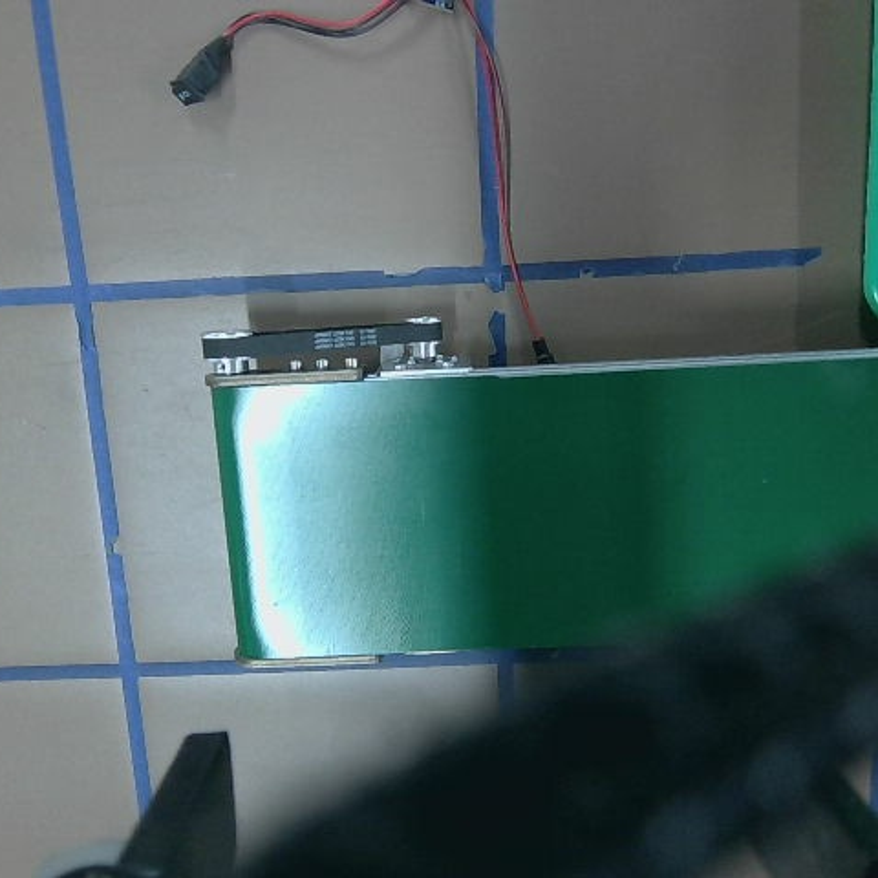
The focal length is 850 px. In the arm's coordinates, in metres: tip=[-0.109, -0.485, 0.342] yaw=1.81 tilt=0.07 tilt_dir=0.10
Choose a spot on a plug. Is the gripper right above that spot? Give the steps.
Plug: pixel (202, 74)
Spot straight below the gripper: (449, 457)
Error right in the image ≈ -0.127 m
Error up in the image ≈ 0.200 m
Image right, in the arm's axes = (cos(yaw), sin(yaw)) = (cos(1.81), sin(1.81)) = (-0.237, 0.972)
Image up, in the arm's axes = (-sin(yaw), cos(yaw)) = (-0.972, -0.237)
Move = error right · image right + error up · image up = -0.127 · (-0.237, 0.972) + 0.200 · (-0.972, -0.237) = (-0.164, -0.171) m
Goal = tip + move = (-0.109, -0.485) + (-0.164, -0.171) = (-0.273, -0.656) m
Length of the move = √((-0.164)² + (-0.171)²) = 0.237 m
Lined up (within 0.02 m)? 0.237 ≥ 0.02, so no
